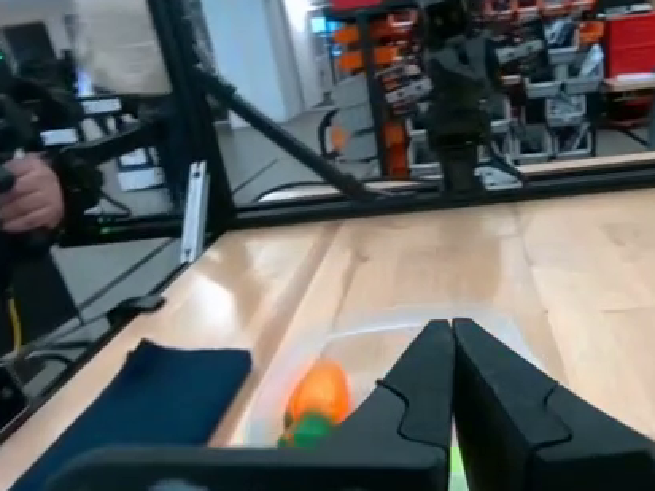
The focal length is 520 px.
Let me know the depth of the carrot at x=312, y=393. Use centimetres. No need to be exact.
It's roughly 33 centimetres from the lens.

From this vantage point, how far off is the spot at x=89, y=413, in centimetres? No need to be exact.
The camera is 41 centimetres from the spot at x=89, y=413.

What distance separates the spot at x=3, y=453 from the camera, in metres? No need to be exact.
Its depth is about 0.39 metres.

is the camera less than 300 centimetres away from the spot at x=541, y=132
yes

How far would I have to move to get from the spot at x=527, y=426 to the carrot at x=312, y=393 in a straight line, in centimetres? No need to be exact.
I get 28 centimetres.

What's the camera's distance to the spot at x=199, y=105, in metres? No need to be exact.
The spot at x=199, y=105 sits about 0.73 metres away.

